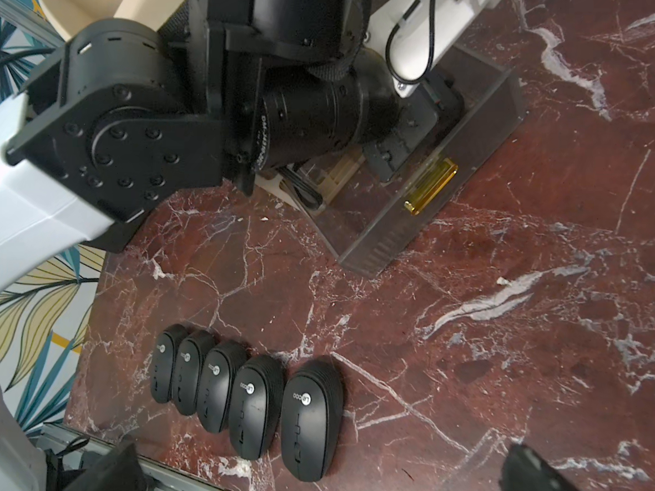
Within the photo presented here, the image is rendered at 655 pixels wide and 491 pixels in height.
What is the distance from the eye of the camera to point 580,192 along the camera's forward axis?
0.29 metres

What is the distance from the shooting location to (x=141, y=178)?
17.6 cm

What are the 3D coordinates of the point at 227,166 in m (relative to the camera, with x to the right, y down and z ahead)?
(-0.057, -0.042, 0.211)

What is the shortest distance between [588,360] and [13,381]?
2.926 feet

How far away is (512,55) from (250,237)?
0.35 meters

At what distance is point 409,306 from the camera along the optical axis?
34.2cm

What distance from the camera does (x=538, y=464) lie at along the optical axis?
84 mm

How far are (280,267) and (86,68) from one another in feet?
1.02

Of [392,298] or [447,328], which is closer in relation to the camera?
[447,328]

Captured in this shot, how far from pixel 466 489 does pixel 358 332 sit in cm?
14.5

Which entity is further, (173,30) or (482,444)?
(482,444)

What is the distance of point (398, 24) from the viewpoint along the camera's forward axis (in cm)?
22.5

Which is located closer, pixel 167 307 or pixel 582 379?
pixel 582 379

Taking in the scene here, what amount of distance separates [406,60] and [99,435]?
67.1 cm

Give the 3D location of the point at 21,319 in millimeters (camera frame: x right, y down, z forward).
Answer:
(-592, 134, 704)

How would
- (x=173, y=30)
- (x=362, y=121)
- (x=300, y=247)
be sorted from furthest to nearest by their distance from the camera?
(x=300, y=247)
(x=362, y=121)
(x=173, y=30)

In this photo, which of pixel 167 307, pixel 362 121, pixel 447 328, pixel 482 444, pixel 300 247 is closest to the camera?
pixel 362 121

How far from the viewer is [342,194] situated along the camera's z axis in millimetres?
427

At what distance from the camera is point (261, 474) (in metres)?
0.38

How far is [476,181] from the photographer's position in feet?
1.11

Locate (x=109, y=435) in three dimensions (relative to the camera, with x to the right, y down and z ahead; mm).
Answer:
(-339, 275, 568)

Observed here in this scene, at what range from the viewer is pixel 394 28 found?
22.3 centimetres

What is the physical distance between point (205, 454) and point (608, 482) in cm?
39.0
